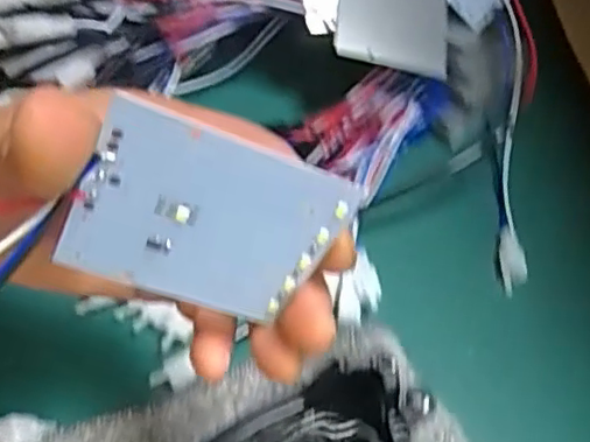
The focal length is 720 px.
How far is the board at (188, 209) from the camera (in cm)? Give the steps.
Edge pixels: (81, 175), (317, 264)
True size ≈ 7.1 cm
Size in the image = sqrt((317 - 81)^2 + (264 - 175)^2) = 252 px
Depth = focal length * true size / size in the image = 720 * 7.1 / 252 = 20.3 cm
